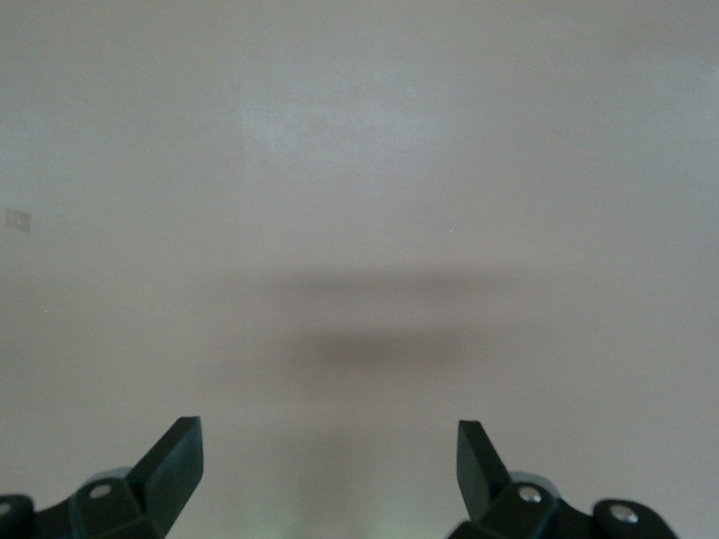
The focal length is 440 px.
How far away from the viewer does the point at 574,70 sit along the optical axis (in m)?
0.497

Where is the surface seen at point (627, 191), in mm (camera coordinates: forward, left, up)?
(522, -321, 97)

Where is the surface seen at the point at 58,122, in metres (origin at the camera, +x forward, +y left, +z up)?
(0.506, 0.357, 0.175)

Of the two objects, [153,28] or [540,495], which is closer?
[540,495]

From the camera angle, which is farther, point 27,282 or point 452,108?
point 27,282

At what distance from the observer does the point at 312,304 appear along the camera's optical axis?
546 millimetres

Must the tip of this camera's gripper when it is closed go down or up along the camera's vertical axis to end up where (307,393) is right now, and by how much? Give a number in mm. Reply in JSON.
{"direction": "down", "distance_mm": 100}

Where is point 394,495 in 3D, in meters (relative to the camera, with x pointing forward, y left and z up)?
(0.596, -0.045, -0.310)

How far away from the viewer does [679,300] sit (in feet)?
1.790

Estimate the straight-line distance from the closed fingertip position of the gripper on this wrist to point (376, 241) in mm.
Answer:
382

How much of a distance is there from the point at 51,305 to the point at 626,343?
73.7 cm

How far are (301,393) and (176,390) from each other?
0.164m

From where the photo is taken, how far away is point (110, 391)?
0.568m

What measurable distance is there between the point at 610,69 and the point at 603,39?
0.108ft

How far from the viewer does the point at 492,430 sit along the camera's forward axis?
578 millimetres

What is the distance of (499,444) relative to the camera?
0.581 m

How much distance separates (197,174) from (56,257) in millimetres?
209

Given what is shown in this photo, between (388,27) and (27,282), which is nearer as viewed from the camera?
(388,27)

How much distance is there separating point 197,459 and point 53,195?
20.34 inches

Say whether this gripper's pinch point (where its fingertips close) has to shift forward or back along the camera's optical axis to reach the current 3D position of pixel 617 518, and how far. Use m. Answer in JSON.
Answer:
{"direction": "back", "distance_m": 0.070}

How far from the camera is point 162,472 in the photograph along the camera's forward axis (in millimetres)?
120

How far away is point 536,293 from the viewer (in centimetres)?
54.5

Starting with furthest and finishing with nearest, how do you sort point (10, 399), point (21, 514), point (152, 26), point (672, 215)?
point (10, 399) → point (672, 215) → point (152, 26) → point (21, 514)

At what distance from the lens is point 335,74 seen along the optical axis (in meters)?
0.497

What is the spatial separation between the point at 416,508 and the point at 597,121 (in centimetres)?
55.1

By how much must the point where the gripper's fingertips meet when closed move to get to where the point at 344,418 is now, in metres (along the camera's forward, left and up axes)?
(0.411, 0.013, -0.135)

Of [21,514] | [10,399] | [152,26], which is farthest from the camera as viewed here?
[10,399]
